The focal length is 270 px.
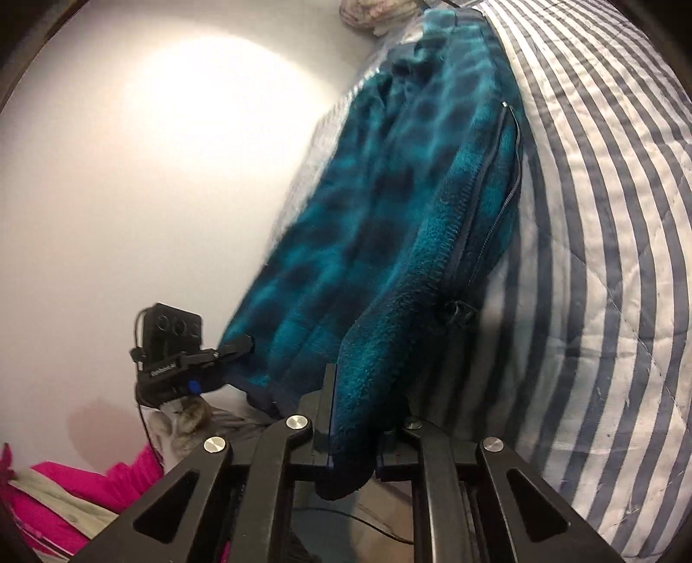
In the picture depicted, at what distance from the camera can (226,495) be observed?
2.17 inches

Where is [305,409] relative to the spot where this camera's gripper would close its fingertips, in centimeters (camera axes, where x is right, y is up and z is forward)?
(-1.5, -0.4, -3.9)

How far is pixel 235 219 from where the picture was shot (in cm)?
61.6

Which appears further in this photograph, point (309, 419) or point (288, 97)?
point (288, 97)

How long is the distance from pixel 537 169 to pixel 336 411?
169 millimetres

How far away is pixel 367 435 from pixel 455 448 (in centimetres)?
2.9

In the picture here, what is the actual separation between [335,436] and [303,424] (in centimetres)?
1.1

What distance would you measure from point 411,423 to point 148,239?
661mm

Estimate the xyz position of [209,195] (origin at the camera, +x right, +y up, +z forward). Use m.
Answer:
(-0.338, 0.254, 0.572)

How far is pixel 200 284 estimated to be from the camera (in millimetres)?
578

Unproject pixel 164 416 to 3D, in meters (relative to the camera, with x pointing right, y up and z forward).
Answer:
(-0.212, -0.140, 0.237)

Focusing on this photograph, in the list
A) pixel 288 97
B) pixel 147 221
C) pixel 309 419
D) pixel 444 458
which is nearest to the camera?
pixel 444 458

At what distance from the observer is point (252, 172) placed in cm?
62.6

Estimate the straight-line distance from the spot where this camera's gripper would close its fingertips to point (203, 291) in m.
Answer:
0.572

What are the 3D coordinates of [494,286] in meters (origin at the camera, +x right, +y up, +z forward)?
(0.081, 0.006, 0.128)

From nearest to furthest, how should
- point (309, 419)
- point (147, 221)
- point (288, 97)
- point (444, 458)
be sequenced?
point (444, 458)
point (309, 419)
point (147, 221)
point (288, 97)

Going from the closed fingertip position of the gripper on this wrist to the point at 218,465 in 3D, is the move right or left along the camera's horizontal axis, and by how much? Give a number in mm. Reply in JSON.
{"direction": "left", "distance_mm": 36}

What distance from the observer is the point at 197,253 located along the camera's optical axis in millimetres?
568

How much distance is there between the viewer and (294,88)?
0.655m

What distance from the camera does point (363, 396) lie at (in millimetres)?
81

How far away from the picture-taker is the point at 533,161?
11.9 centimetres

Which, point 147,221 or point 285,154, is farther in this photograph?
point 285,154

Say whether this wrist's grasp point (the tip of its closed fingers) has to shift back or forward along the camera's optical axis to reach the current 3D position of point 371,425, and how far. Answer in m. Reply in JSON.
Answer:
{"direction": "back", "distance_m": 0.050}

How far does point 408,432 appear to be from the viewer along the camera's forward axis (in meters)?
0.075

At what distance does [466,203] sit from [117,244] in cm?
68.4

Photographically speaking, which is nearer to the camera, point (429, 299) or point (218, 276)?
point (429, 299)

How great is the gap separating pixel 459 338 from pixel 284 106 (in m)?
0.827
